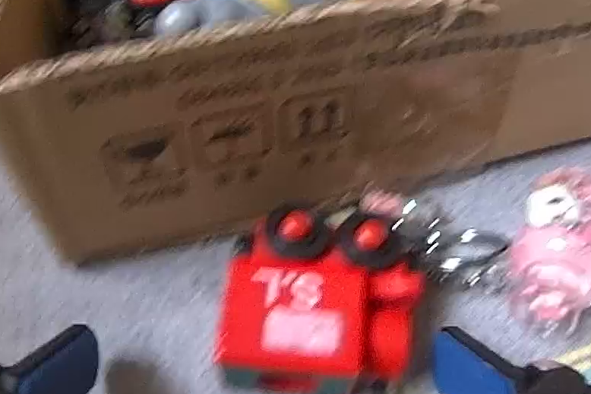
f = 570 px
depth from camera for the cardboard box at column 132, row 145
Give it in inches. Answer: 5.6 in, roughly.
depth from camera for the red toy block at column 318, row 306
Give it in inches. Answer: 5.3 in, roughly.
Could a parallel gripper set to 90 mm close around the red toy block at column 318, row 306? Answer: Yes.
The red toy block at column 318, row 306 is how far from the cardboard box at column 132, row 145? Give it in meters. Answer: About 0.062 m apart.
